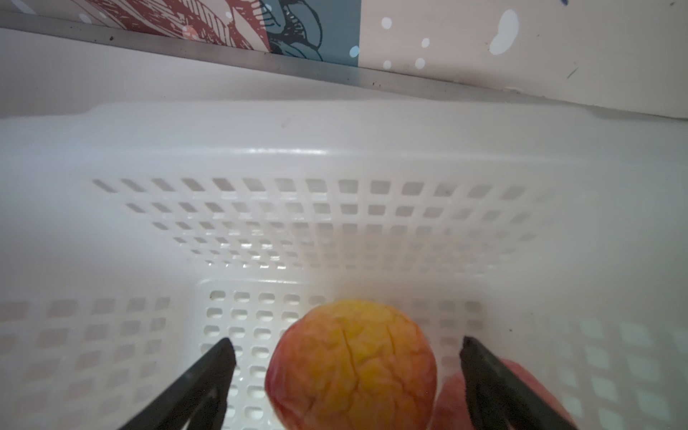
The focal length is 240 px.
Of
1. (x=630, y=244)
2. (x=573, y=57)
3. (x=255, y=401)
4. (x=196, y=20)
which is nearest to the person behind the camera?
(x=630, y=244)

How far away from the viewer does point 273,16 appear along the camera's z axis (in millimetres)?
211

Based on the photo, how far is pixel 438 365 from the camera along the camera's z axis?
137 millimetres

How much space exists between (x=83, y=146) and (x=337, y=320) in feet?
0.31

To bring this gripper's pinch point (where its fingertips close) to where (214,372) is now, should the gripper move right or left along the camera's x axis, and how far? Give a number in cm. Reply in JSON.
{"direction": "left", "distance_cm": 4.6}

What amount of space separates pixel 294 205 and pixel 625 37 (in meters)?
0.26

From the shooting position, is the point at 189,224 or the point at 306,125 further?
the point at 189,224

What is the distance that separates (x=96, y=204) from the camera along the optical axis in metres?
0.09

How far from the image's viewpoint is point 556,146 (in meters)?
0.06

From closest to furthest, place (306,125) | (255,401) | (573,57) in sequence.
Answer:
(306,125), (255,401), (573,57)

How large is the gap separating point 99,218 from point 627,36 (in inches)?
12.98

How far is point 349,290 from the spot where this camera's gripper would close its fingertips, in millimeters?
51

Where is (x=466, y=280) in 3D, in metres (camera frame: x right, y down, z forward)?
(0.071, 0.037, 0.141)

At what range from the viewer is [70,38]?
225 millimetres

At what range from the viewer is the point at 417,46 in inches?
8.18

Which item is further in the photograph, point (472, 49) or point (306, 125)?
point (472, 49)

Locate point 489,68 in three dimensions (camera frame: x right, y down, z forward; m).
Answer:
(0.125, -0.116, 0.209)

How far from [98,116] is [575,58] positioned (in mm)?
296

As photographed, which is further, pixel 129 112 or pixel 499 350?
pixel 499 350

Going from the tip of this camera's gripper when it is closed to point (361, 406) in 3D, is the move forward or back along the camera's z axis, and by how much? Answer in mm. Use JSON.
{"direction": "back", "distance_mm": 17}

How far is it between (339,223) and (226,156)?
4.6 centimetres

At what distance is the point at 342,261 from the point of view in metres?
0.13

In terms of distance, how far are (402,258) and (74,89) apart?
0.987 ft

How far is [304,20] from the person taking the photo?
0.21m

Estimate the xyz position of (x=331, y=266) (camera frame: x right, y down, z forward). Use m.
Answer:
(-0.007, 0.028, 0.132)

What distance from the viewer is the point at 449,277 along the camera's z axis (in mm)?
140

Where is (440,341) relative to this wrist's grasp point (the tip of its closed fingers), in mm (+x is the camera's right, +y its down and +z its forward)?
(54, 19, 44)
